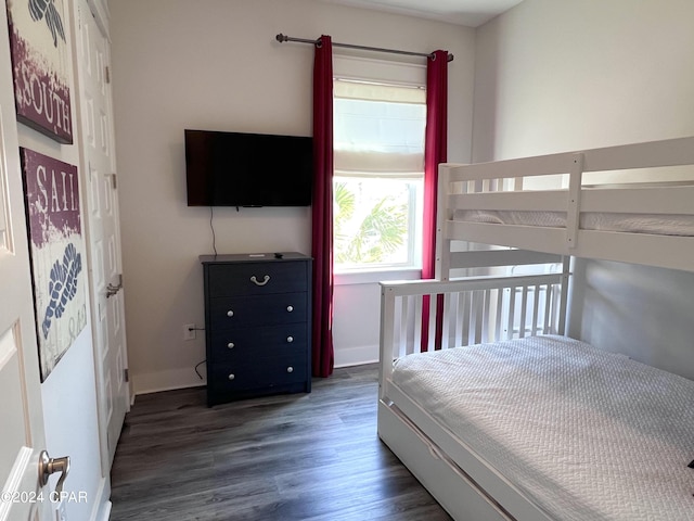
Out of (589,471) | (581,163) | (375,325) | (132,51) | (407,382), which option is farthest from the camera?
(375,325)

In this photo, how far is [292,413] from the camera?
277 cm

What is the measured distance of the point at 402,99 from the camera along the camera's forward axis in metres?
3.45

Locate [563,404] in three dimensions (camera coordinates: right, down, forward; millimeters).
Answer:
(867, 576, 1776)

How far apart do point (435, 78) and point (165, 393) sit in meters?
3.04

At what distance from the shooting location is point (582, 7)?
106 inches

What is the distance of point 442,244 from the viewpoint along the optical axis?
8.04ft

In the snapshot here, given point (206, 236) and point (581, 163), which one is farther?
point (206, 236)

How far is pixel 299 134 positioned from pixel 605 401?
97.6 inches

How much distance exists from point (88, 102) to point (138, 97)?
3.24ft

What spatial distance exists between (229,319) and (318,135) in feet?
4.66

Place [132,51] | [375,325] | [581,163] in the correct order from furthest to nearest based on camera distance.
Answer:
[375,325]
[132,51]
[581,163]

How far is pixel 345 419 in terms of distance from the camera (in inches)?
106

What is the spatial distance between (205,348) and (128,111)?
163 centimetres

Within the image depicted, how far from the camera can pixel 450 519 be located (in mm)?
1854

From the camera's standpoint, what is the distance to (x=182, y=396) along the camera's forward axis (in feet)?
9.80

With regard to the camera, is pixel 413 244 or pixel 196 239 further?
pixel 413 244

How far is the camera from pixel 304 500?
77.7 inches

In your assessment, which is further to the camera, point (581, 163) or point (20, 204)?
point (581, 163)

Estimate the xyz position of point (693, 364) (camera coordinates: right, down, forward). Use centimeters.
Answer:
(170, 51, 218)

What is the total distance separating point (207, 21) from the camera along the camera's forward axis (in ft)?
9.53

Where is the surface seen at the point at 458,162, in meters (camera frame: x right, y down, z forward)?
(0.93, -0.82, 3.72)

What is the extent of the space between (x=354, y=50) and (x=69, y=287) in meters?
2.65
